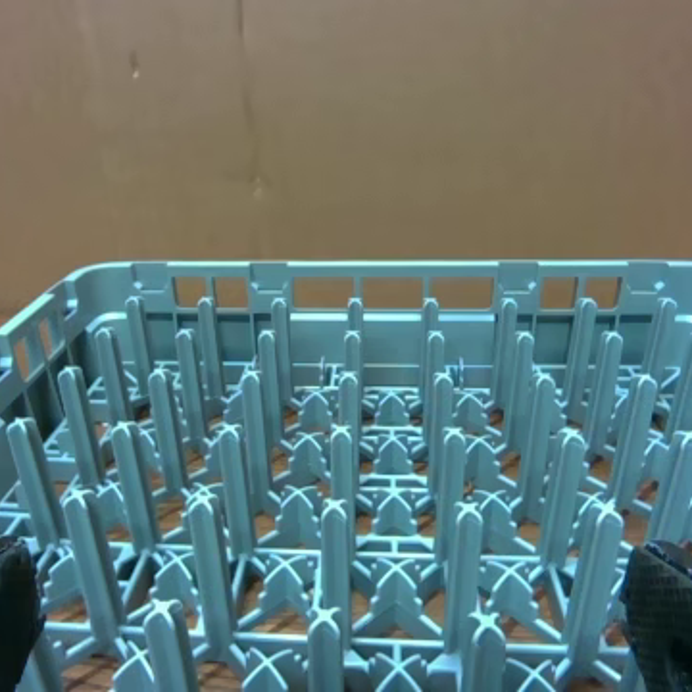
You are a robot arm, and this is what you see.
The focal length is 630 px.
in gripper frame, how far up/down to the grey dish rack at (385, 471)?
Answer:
6.4 inches down.
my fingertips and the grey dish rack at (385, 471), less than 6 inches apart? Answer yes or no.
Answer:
No.
